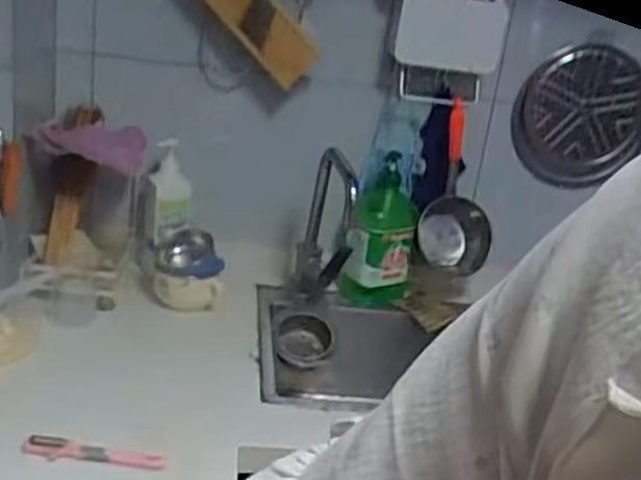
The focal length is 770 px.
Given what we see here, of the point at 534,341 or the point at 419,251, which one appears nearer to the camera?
the point at 534,341

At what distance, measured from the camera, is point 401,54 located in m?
1.338

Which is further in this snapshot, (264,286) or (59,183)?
(264,286)

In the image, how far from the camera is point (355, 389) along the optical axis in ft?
4.693

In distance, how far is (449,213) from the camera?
1471 millimetres

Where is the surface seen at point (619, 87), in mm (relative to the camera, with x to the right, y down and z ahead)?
(582, -296, 1513)

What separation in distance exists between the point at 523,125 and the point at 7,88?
3.144 ft

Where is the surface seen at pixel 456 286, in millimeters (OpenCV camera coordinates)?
(262, 89, 1496)

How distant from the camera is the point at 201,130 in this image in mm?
1377

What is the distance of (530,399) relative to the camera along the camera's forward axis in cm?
27.8

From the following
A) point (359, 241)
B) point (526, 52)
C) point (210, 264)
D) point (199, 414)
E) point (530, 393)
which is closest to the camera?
point (530, 393)

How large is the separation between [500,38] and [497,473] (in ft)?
4.300

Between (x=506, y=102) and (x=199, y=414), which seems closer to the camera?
(x=199, y=414)

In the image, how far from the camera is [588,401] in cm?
25.3

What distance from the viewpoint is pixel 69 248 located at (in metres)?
1.230

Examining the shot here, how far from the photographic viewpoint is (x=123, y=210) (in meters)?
1.276

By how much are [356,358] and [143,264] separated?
1.368ft

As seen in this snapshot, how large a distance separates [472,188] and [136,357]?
28.61 inches

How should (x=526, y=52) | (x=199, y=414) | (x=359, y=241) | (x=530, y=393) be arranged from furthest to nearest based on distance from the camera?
(x=526, y=52) > (x=359, y=241) > (x=199, y=414) > (x=530, y=393)

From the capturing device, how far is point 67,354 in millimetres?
1116

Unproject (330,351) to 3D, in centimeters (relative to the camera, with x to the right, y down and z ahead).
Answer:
(1.7, 19.9, 137.1)

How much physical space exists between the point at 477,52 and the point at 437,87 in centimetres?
11.8

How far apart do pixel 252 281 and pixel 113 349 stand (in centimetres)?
32.9
